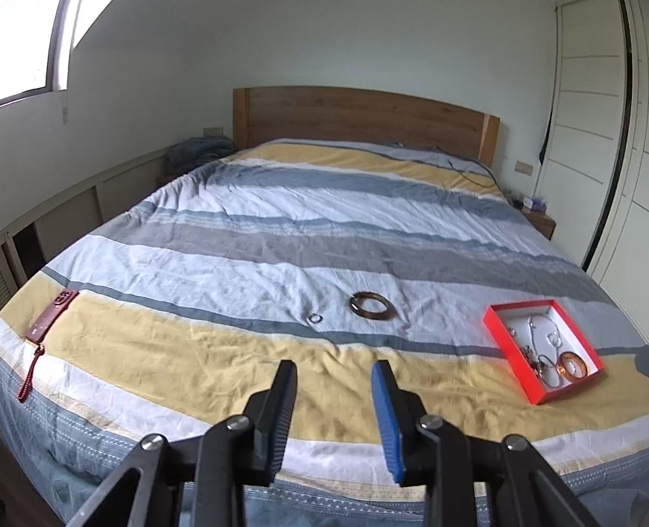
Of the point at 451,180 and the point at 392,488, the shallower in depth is the point at 392,488.
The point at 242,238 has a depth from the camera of seventy-one centimetres.
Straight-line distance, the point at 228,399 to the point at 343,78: one hundred ninety-six centimetres.
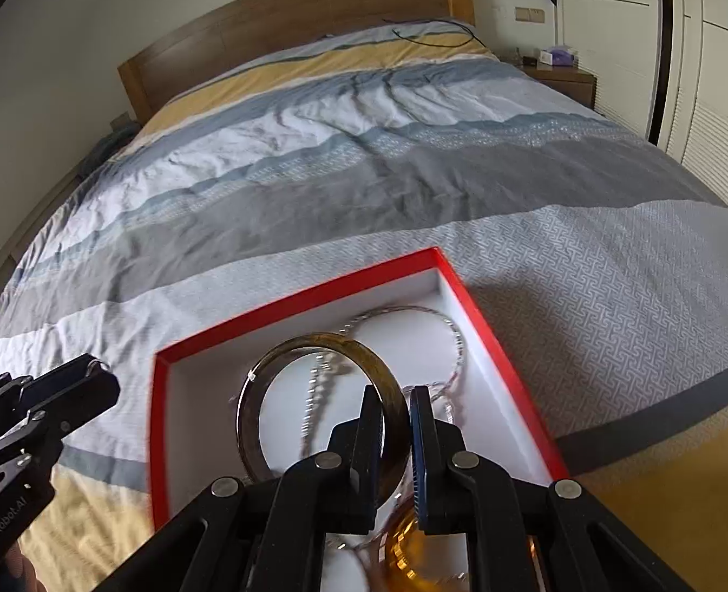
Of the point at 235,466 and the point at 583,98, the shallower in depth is the point at 235,466.
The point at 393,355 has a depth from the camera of twenty centimetres.
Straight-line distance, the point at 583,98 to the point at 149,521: one hundred eighty-one centimetres.
